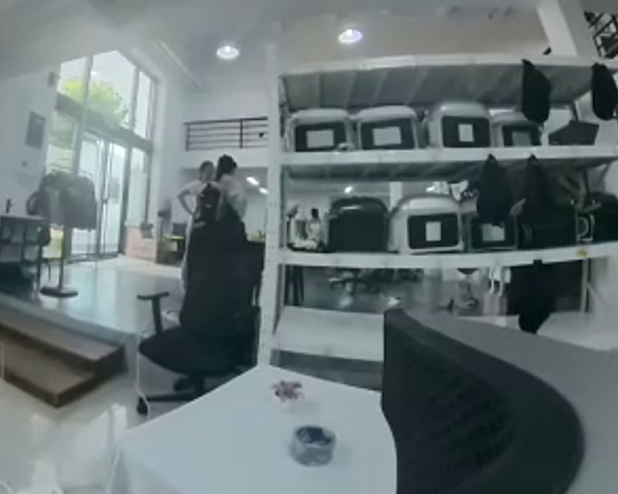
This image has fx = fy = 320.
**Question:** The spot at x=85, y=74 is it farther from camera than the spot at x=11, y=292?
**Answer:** Yep

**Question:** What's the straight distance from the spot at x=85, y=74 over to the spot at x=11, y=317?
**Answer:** Roughly 3.98 meters

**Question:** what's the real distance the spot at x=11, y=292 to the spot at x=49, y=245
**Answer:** Roughly 1.33 meters

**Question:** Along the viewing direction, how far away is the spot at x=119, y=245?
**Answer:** Roughly 5.42 meters

